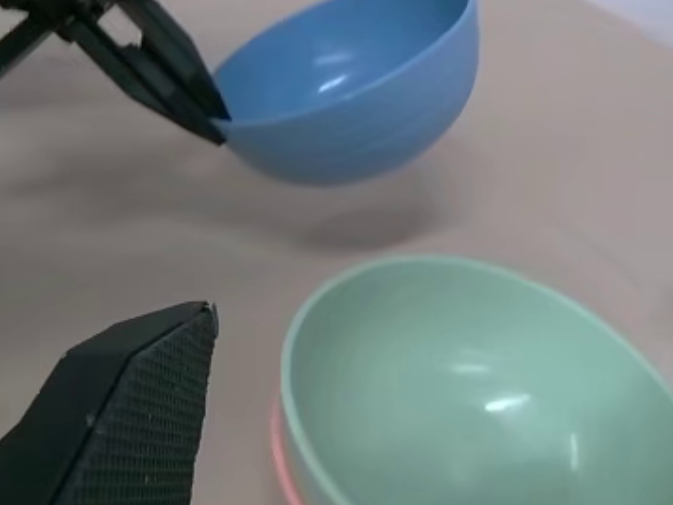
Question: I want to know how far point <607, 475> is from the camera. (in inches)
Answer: about 10.2 inches

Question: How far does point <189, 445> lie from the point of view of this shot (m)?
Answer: about 0.092 metres

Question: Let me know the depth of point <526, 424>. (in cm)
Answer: about 28.9 centimetres

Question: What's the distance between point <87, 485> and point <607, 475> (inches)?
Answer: about 9.3 inches

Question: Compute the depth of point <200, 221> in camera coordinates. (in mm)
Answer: about 365 millimetres

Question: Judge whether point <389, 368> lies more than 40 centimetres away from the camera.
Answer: no

